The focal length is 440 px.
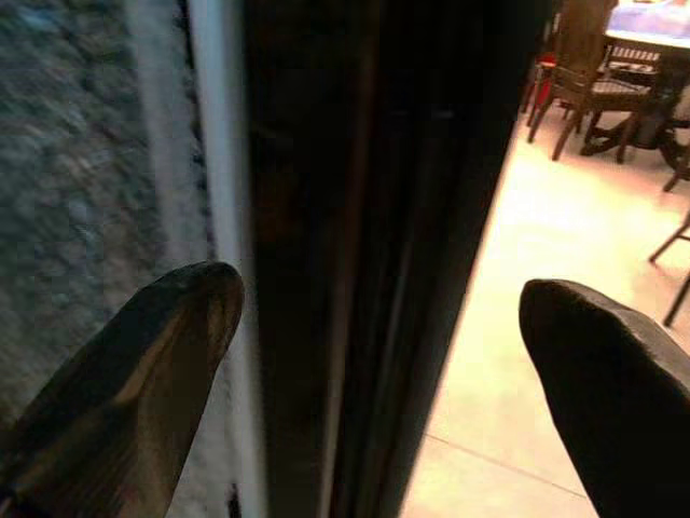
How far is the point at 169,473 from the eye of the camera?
69 mm

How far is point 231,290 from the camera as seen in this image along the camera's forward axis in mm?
96

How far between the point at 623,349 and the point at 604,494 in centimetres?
2.4

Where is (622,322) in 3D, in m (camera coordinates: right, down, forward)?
(0.045, 0.011, 0.071)

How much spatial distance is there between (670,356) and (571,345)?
1.8 cm

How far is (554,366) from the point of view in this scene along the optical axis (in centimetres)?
8.8

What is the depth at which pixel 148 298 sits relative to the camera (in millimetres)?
77

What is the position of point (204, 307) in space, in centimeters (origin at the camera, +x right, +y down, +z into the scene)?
(-2.6, 0.9, 8.0)

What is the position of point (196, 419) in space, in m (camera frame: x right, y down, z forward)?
(-0.028, 0.030, 0.081)

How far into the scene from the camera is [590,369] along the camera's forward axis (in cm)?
7.7

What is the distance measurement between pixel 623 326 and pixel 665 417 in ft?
0.048

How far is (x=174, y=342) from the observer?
66 mm

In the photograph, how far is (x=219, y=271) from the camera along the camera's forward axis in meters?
0.094

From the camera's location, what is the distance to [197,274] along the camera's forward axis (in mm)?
87

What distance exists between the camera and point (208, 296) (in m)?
0.082
